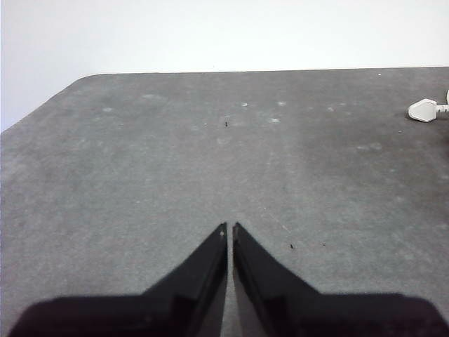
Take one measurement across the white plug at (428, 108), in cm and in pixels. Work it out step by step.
Physical size ≈ 3.3 cm
Opposite edges: (428, 99), (428, 121)
Size in the image = 121 − 99 = 22 px
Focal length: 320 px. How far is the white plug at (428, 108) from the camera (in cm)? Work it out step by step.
Distance = focal length × physical size ÷ size in the image = 320 × 3.3 ÷ 22 = 48.0 cm
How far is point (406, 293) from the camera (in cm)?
22.9
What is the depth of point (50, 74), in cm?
73.9
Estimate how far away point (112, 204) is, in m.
0.33
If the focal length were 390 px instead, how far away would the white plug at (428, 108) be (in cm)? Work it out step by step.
Distance = focal length × physical size ÷ size in the image = 390 × 3.3 ÷ 22 = 58.5 cm
